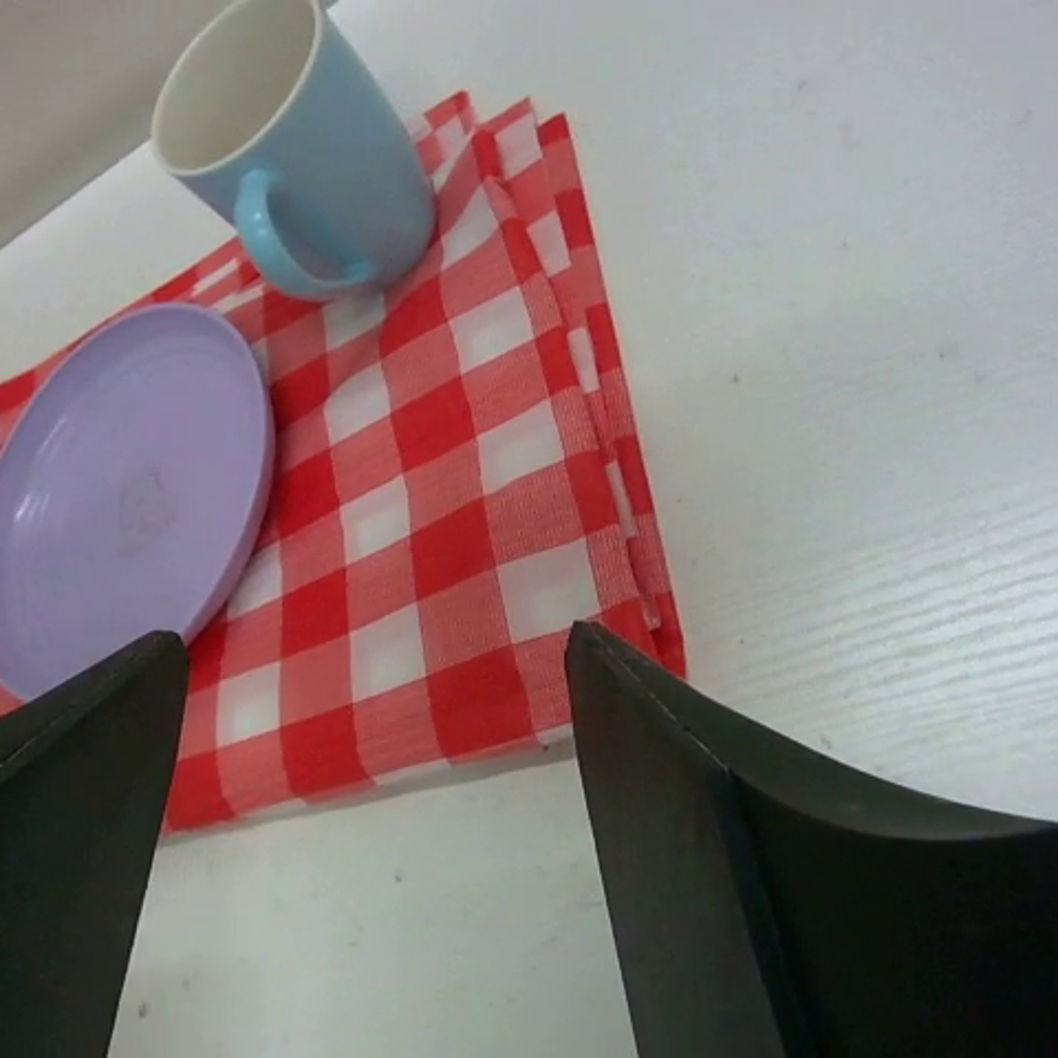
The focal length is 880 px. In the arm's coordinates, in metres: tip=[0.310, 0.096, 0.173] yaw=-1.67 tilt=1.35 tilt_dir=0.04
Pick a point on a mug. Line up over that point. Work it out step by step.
Mug: pixel (276, 126)
Where the gripper would land: (657, 773)
Gap right in the image: about -0.065 m
Gap up in the image: about 0.205 m
Image right, in the arm's axes = (cos(yaw), sin(yaw)) = (cos(-1.67), sin(-1.67)) = (-0.099, -0.995)
Image up, in the arm's axes = (-sin(yaw), cos(yaw)) = (0.995, -0.099)
Move = gap right * image right + gap up * image up = -0.065 * (-0.099, -0.995) + 0.205 * (0.995, -0.099) = (0.210, 0.044) m
New position = tip + move = (0.310, 0.096) + (0.210, 0.044) = (0.520, 0.140) m
Distance to move = sqrt(0.210^2 + 0.044^2) = 0.215 m
Lined up to begin with (within 0.02 m)? 0.215 >= 0.02, so no
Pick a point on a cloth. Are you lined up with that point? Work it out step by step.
Cloth: pixel (461, 508)
Where the gripper would land: (657, 773)
Gap right in the image: about -0.051 m
Gap up in the image: about 0.095 m
Image right, in the arm's axes = (cos(yaw), sin(yaw)) = (cos(-1.67), sin(-1.67)) = (-0.099, -0.995)
Image up, in the arm's axes = (-sin(yaw), cos(yaw)) = (0.995, -0.099)
Move = gap right * image right + gap up * image up = -0.051 * (-0.099, -0.995) + 0.095 * (0.995, -0.099) = (0.100, 0.041) m
New position = tip + move = (0.310, 0.096) + (0.100, 0.041) = (0.410, 0.137) m
Distance to move = sqrt(0.100^2 + 0.041^2) = 0.108 m
Lined up (within 0.02 m)? 0.108 >= 0.02, so no
